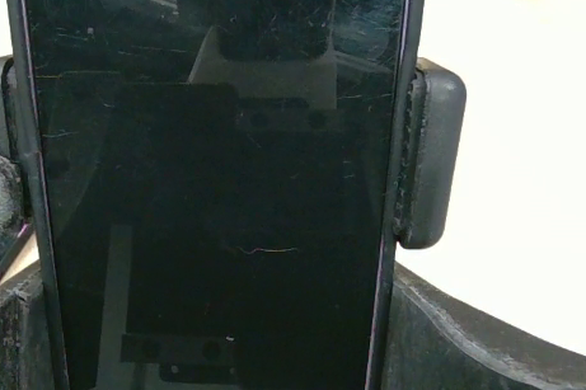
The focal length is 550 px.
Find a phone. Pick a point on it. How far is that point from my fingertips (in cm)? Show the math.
Where the fingertips would meet: at (219, 262), depth ≈ 15.0 cm
Phone: at (216, 9), depth ≈ 9.7 cm
Forward = object depth - fingertip depth = 9.7 - 15.0 = -5.3 cm
Right of the fingertips ≈ 0.0 cm
Down from the fingertips ≈ -5.0 cm
Total distance = sqrt(forward^2 + right^2 + down^2) = sqrt((-5.3)^2 + 0.0^2 + (-5.0)^2) = 7.3 cm
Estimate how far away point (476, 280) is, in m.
0.33
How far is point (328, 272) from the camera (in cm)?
11.3
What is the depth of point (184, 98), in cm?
10.3
